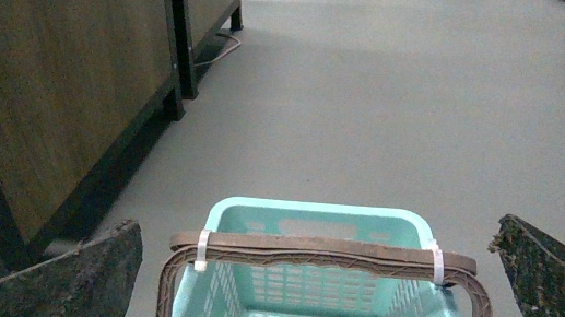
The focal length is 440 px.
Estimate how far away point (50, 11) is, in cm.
62.1
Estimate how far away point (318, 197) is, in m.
0.872
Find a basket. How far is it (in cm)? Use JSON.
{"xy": [291, 312], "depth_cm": 65.0}
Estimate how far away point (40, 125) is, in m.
0.608
